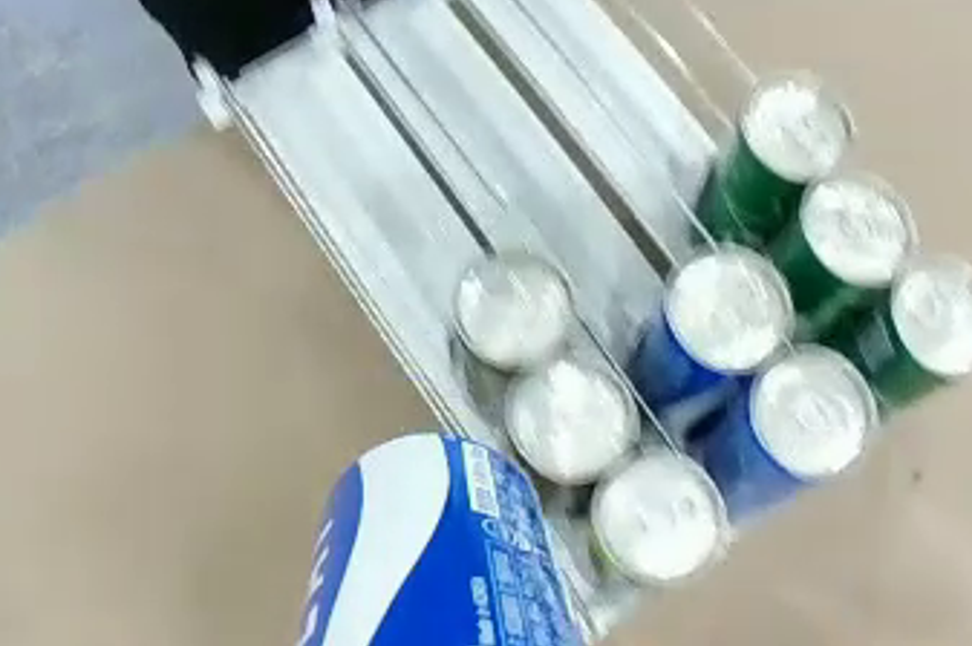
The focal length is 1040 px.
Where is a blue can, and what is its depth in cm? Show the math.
Position in the image: (800, 428)
Opposite edges: (757, 379), (818, 480)
Size in the image = √((818 - 757)² + (480 - 379)²) = 118 px
True size ≈ 4.7 cm
Depth = focal length × true size / size in the image = 1040 × 4.7 / 118 = 41.4 cm
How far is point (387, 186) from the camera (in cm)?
56.5
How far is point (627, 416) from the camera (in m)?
0.411
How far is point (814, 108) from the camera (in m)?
0.423
